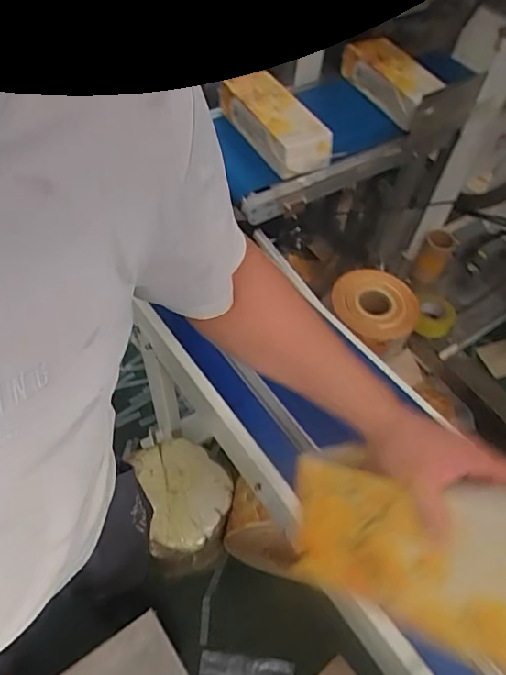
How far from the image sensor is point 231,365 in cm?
95.0

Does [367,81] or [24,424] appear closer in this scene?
[24,424]

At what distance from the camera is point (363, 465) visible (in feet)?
1.76

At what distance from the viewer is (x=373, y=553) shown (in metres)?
0.49

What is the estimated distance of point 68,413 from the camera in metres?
0.31

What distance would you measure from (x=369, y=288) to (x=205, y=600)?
90.2 centimetres

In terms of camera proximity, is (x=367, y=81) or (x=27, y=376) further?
(x=367, y=81)

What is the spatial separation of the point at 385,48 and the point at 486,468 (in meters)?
1.39

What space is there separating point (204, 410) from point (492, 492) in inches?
26.40

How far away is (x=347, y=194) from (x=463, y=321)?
0.77 m

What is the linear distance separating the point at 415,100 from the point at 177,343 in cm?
91.5

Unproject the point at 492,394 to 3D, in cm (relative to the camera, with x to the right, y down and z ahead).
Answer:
(69.5, 16.6, 148.2)

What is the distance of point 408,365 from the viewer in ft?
5.35

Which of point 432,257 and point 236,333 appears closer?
point 236,333

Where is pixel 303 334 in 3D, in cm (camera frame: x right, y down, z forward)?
(5.1, -0.3, 50.9)

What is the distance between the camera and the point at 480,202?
6.077ft

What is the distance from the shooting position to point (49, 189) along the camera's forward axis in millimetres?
245

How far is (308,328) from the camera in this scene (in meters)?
0.51

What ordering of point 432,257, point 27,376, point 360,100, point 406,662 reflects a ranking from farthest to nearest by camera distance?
point 432,257 > point 360,100 > point 406,662 > point 27,376

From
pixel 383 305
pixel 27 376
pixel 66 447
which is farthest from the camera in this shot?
pixel 383 305

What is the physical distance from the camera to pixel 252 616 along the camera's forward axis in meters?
1.57

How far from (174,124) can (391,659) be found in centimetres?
74.2

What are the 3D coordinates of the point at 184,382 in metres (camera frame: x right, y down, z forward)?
(-0.140, 0.093, 1.051)
